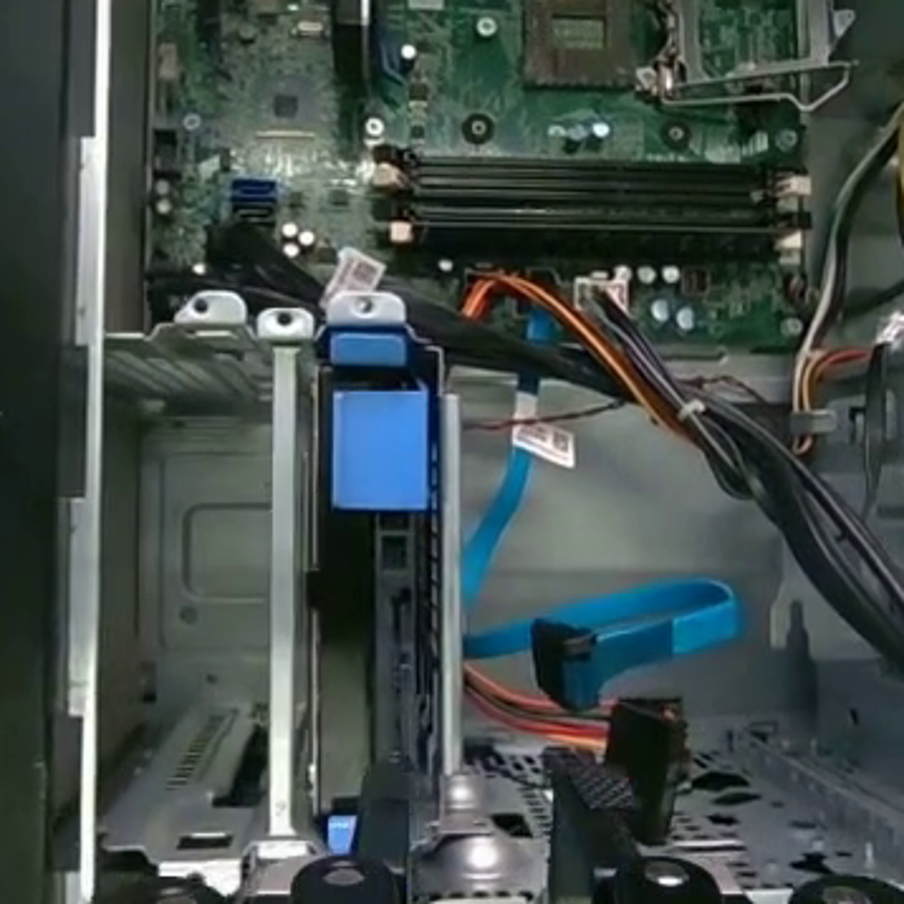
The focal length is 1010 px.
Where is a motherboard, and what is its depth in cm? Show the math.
Pixel: (470, 39)
Opposite edges: (155, 67), (841, 78)
Apparent span = sqrt((841 - 155)^2 + (78 - 67)^2) = 686 px
Real span: about 25.0 cm
Distance from the camera = focal length * real span / apparent span = 1010 * 25.0 / 686 = 36.8 cm
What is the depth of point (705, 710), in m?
0.38
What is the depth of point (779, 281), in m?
0.38
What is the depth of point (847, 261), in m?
0.38
